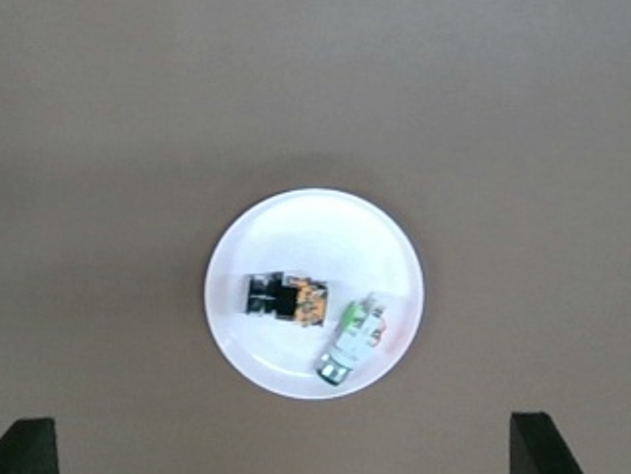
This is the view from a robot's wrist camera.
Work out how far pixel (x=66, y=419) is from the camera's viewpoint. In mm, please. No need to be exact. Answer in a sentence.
The distance between the lens and pixel (x=66, y=419) is 705 millimeters.

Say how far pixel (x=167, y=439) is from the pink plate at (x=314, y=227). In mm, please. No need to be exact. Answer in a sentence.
The actual distance between pixel (x=167, y=439) and the pink plate at (x=314, y=227) is close to 234 millimeters.

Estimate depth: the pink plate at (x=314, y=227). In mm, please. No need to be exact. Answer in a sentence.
Seen from the camera, the pink plate at (x=314, y=227) lies at a depth of 660 millimeters.

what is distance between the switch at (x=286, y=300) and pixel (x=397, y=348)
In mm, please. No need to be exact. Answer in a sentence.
The vector from the switch at (x=286, y=300) to pixel (x=397, y=348) has a length of 107 millimeters.

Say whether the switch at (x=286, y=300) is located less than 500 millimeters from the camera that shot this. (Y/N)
N

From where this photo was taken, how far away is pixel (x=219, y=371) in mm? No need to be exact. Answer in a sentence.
Seen from the camera, pixel (x=219, y=371) lies at a depth of 696 millimeters.

